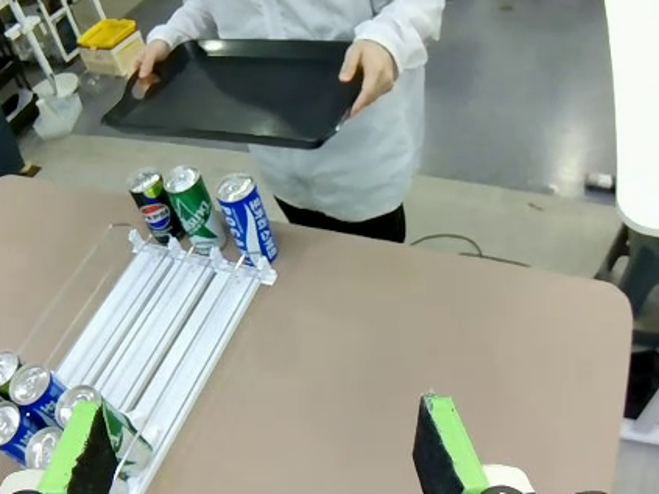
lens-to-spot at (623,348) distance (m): 0.6
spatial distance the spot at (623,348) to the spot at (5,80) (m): 3.4
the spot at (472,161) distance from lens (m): 2.1
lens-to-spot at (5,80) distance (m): 2.8
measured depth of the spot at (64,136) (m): 2.7
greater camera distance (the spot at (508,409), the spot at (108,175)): spot at (108,175)
